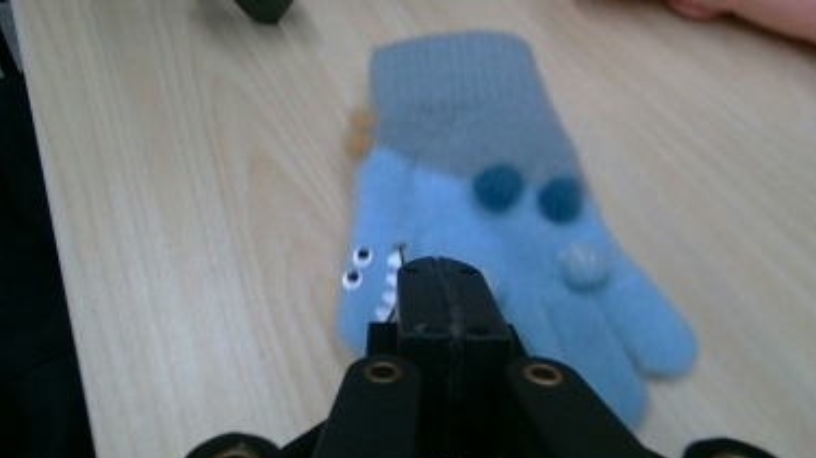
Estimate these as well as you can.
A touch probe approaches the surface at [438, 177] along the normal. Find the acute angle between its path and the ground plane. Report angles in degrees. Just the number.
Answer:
89
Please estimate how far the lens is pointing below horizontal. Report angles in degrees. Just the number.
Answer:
61
